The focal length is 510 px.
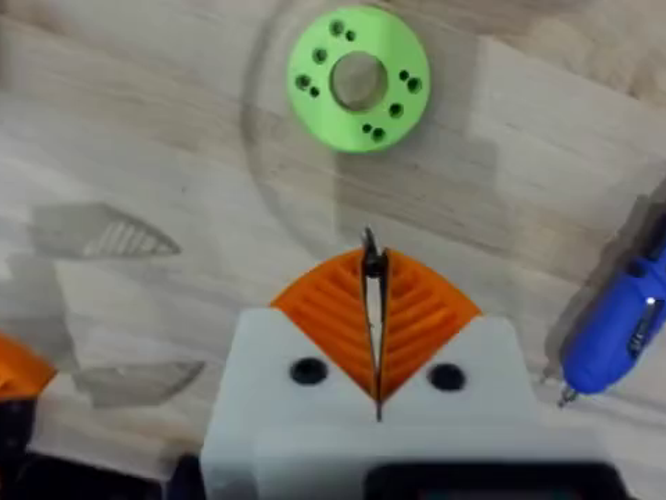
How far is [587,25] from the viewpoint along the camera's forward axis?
1.026 ft

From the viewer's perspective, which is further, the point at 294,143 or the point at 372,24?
the point at 294,143

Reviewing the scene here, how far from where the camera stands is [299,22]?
0.320 m

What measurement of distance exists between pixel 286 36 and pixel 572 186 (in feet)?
0.734

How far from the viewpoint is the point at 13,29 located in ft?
1.077

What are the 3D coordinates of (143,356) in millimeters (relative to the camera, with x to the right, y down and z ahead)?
(-153, 86, 426)

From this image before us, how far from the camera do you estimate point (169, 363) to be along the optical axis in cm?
42.9

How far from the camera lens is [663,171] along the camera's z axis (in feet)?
1.146

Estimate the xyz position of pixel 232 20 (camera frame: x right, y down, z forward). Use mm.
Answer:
(-63, -144, 321)

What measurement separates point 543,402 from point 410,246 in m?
0.193

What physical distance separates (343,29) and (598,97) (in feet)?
0.582

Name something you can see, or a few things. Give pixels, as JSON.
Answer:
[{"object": "thin dark screw", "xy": [369, 261]}]

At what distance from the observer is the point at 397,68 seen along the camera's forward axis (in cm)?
30.9

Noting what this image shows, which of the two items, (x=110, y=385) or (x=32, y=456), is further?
(x=32, y=456)

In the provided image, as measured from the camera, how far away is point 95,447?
0.466 m

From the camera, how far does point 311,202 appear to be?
1.206 ft

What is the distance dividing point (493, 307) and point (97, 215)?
1.003 feet

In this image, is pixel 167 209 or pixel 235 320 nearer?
pixel 167 209
